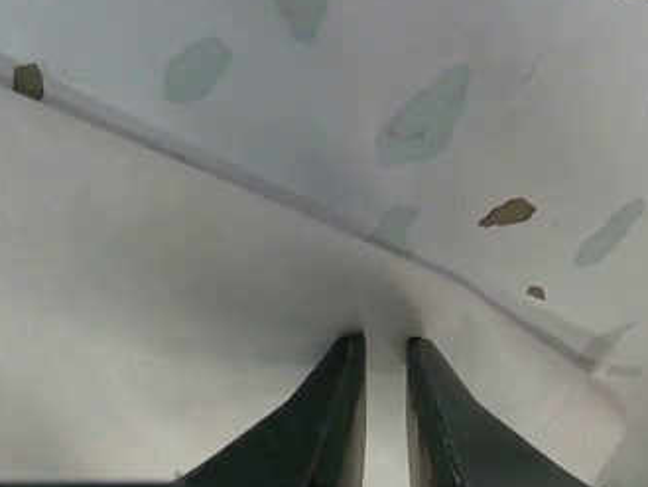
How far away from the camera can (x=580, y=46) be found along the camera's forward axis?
0.12m

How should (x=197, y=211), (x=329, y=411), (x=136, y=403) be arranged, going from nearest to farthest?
(x=329, y=411) < (x=197, y=211) < (x=136, y=403)

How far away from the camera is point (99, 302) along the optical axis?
0.13 meters

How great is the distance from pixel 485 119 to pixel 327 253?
0.04 metres

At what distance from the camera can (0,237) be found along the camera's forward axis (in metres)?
0.12

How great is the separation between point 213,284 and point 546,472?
0.07 meters

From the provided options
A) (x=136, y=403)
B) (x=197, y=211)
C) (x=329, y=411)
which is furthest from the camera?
(x=136, y=403)

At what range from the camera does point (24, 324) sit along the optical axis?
0.13m

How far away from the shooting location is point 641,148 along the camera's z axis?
13.4 cm

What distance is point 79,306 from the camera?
13.1 centimetres

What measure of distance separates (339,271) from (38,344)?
0.05 meters

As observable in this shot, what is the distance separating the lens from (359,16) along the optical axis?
4.29 inches

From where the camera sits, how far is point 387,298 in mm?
144

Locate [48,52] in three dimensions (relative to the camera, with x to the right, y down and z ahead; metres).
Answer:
(-0.036, -0.025, 0.104)

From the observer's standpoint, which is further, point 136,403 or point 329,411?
point 136,403

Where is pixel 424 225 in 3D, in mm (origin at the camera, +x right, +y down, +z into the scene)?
(18, -3, 136)

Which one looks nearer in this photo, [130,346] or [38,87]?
[38,87]

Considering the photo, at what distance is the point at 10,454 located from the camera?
0.15 metres

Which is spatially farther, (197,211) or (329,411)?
(197,211)

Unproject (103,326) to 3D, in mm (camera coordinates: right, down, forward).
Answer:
(-37, 14, 135)
